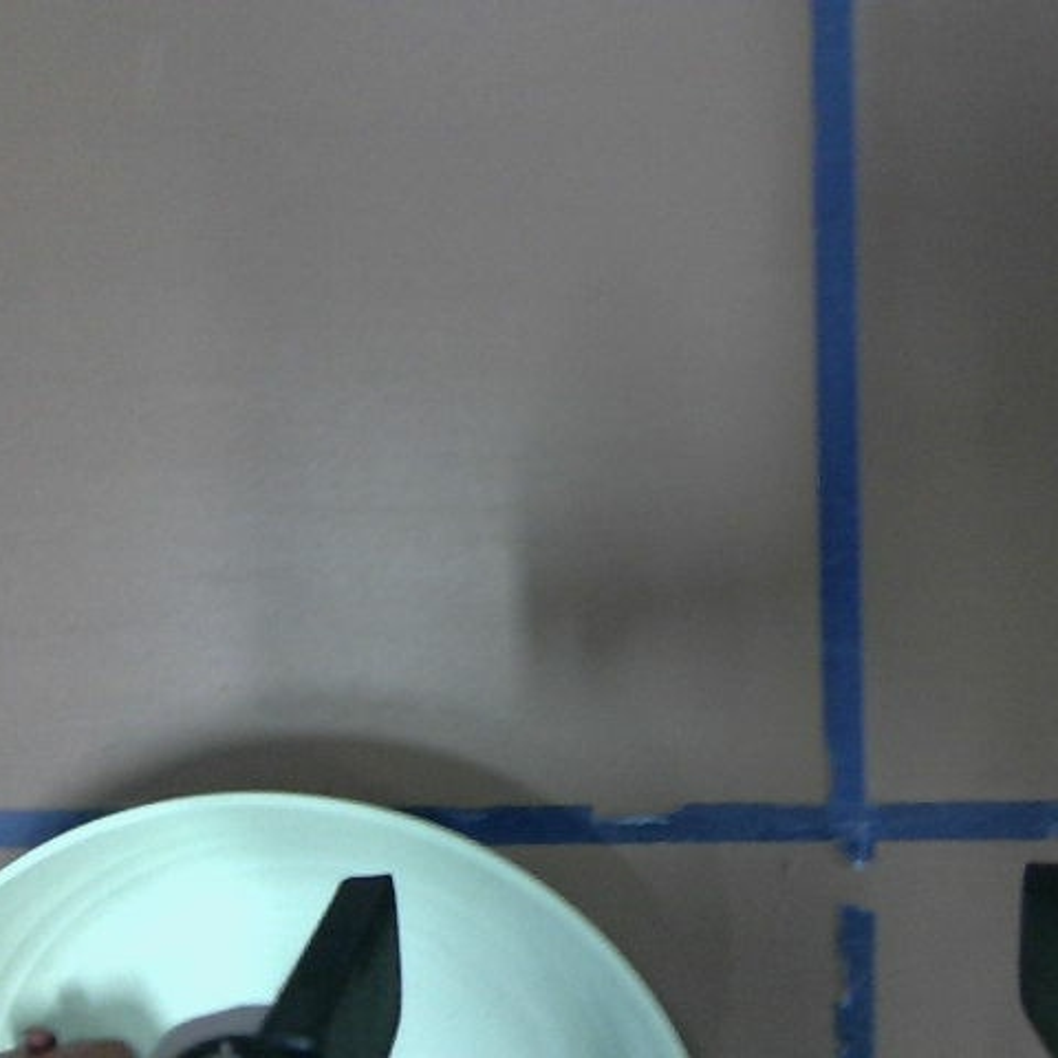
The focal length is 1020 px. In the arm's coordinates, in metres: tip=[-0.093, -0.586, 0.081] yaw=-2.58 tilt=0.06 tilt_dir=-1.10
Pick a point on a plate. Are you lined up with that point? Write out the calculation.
Plate: pixel (164, 915)
Where the gripper would land: (675, 747)
Offset right in the image ≈ -0.124 m
Offset up in the image ≈ -0.036 m
Image right, in the arm's axes = (cos(yaw), sin(yaw)) = (cos(-2.58), sin(-2.58)) = (-0.846, -0.533)
Image up, in the arm's axes = (-sin(yaw), cos(yaw)) = (0.533, -0.846)
Move = offset right × image right + offset up × image up = -0.124 × (-0.846, -0.533) + (-0.036) × (0.533, -0.846) = (0.086, 0.097) m
New position = tip + move = (-0.093, -0.586) + (0.086, 0.097) = (-0.007, -0.489) m
Distance to move = √(0.086² + 0.097²) = 0.130 m
Lined up (within 0.02 m)? 0.130 ≥ 0.02, so no
